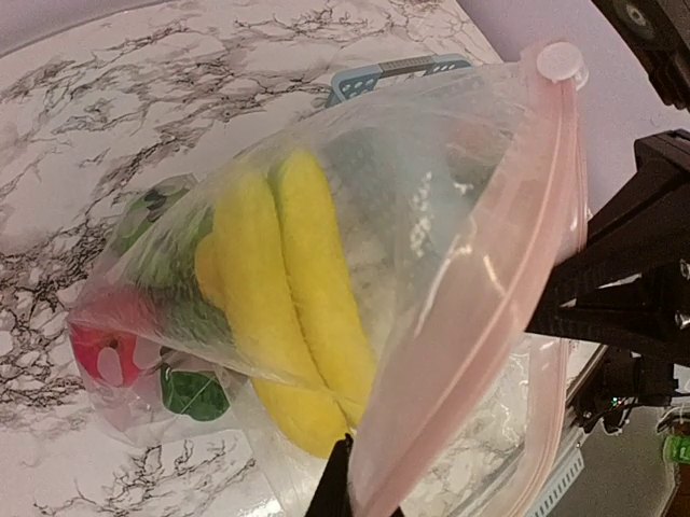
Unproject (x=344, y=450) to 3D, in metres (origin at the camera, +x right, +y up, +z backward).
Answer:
(-0.002, -0.047, -0.084)

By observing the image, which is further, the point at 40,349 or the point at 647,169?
the point at 40,349

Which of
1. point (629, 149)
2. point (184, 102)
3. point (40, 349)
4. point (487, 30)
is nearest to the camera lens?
point (40, 349)

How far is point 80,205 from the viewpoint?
0.265 m

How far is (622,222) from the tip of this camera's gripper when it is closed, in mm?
109

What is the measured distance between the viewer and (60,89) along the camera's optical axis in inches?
10.76

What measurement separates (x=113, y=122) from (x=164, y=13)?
0.587 ft

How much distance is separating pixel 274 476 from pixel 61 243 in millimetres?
277

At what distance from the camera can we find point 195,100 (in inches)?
12.99

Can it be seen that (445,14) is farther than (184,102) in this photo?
Yes

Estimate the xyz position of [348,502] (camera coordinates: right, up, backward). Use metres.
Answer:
(-0.001, -0.051, -0.068)

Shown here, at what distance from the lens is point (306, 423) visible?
16.1 cm

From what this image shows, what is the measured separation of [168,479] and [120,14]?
0.518 meters

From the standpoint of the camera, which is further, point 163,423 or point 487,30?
point 487,30

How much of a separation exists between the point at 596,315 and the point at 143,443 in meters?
0.319

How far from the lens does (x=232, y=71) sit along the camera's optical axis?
1.163 ft

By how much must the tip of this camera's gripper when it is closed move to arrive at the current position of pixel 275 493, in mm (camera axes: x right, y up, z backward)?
(-67, -145, -177)

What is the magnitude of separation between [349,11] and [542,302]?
0.521 m

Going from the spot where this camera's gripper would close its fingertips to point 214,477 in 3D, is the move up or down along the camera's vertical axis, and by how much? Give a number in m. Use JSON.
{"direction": "down", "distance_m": 0.126}

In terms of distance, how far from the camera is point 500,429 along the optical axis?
37.2 centimetres

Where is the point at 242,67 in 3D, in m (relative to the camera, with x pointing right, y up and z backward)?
(-0.125, 0.226, -0.360)

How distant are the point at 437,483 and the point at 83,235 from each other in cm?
41.8

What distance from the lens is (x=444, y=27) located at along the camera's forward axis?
0.528 metres

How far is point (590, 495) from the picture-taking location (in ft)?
1.336

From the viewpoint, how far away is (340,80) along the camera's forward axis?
0.297m

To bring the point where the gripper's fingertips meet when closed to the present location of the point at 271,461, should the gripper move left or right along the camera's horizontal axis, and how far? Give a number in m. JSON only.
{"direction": "left", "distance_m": 0.069}

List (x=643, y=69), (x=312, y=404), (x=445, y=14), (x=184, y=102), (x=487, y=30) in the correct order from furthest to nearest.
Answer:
1. (x=487, y=30)
2. (x=445, y=14)
3. (x=643, y=69)
4. (x=184, y=102)
5. (x=312, y=404)
